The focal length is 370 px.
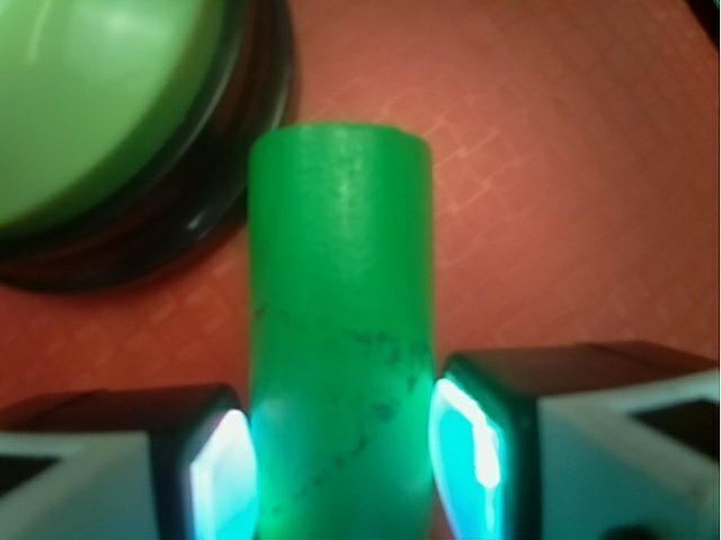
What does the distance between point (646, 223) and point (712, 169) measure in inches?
1.01

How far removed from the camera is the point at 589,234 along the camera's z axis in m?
0.08

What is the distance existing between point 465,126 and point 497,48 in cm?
2.0

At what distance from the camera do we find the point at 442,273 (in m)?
0.07

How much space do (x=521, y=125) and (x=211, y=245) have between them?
0.228ft

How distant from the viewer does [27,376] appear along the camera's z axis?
7.2cm

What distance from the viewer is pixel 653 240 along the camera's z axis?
0.249ft

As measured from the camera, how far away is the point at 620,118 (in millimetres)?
78

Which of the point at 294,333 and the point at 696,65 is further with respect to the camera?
the point at 696,65

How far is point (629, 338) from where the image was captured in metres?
0.07

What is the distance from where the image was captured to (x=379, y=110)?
0.08 m

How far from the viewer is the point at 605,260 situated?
7.5 cm

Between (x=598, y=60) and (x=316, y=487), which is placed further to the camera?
(x=598, y=60)

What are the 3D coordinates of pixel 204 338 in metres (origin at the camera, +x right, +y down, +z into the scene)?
(-0.028, 0.013, 0.074)

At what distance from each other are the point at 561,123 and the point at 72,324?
11.1 centimetres

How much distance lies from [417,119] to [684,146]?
64 mm

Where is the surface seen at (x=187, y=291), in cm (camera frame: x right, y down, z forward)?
(-3.1, 0.3, 7.4)

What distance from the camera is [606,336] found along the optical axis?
74 mm

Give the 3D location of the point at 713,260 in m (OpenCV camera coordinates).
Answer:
(0.085, -0.003, 0.076)

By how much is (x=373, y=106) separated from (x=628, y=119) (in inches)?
2.28

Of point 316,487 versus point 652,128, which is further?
point 652,128
